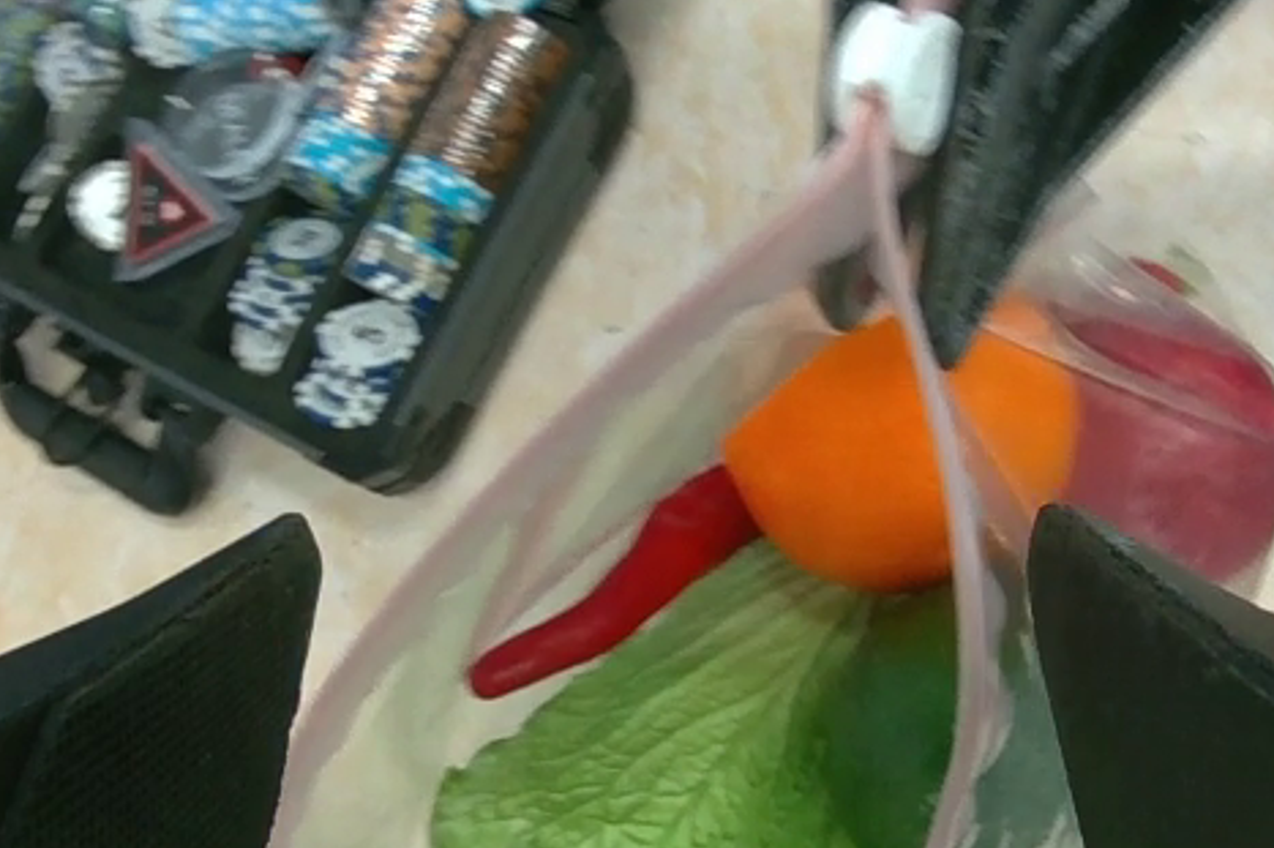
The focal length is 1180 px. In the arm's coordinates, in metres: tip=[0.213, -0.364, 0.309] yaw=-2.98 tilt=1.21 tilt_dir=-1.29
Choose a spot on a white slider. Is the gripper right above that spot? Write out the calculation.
White slider: pixel (896, 50)
Spot straight below the gripper: (805, 615)
Error right in the image ≈ 0.034 m
Error up in the image ≈ 0.046 m
Image right, in the arm's axes = (cos(yaw), sin(yaw)) = (cos(-2.98), sin(-2.98)) = (-0.987, -0.161)
Image up, in the arm's axes = (-sin(yaw), cos(yaw)) = (0.161, -0.987)
Move = error right · image right + error up · image up = 0.034 · (-0.987, -0.161) + 0.046 · (0.161, -0.987) = (-0.026, -0.051) m
Target = tip + move = (0.213, -0.364) + (-0.026, -0.051) = (0.187, -0.415) m
Length of the move = √((-0.026)² + (-0.051)²) = 0.057 m
Lined up (within 0.02 m)? 0.057 ≥ 0.02, so no
